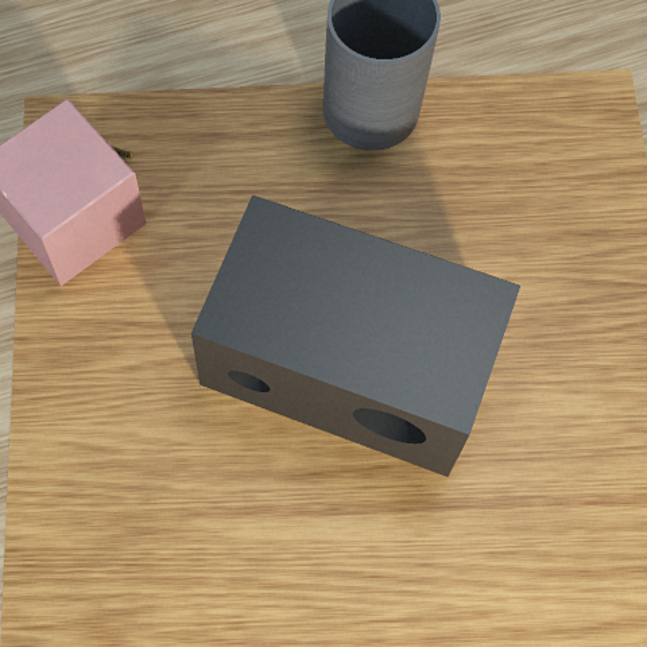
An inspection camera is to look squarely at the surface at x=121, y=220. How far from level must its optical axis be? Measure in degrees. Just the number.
0
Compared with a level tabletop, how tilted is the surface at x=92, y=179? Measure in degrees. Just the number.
0
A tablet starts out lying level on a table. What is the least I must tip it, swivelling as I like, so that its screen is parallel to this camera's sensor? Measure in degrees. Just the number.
22
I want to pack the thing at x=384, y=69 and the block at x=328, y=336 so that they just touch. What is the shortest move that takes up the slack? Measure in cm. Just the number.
8.3
